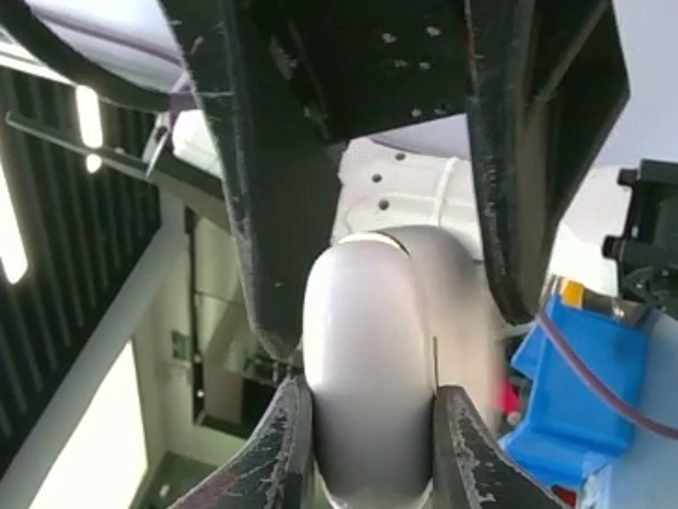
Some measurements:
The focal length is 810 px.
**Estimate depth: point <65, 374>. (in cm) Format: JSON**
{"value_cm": 438.0}

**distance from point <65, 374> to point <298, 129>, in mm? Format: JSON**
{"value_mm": 4479}

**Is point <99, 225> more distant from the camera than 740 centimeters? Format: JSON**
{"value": false}

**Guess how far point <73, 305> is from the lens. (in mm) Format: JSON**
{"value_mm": 4290}

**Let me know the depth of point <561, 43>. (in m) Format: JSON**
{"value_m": 0.170}

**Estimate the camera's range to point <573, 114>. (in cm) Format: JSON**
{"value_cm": 18.5}

